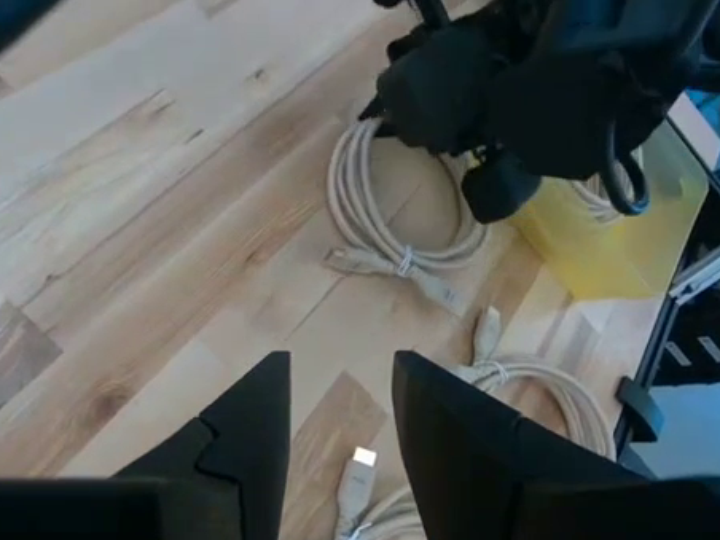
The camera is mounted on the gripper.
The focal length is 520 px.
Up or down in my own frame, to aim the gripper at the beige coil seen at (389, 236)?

Move down.

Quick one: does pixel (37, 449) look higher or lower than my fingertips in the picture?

In the picture, pixel (37, 449) appears lower than the fingertips.

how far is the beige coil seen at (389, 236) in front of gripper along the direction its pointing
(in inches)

Roughly 11.3 inches ahead of the tips.

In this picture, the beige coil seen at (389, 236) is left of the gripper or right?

For the beige coil seen at (389, 236), it's right.

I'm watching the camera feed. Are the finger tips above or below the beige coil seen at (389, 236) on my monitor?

The finger tips appear below the beige coil seen at (389, 236) in the picture.

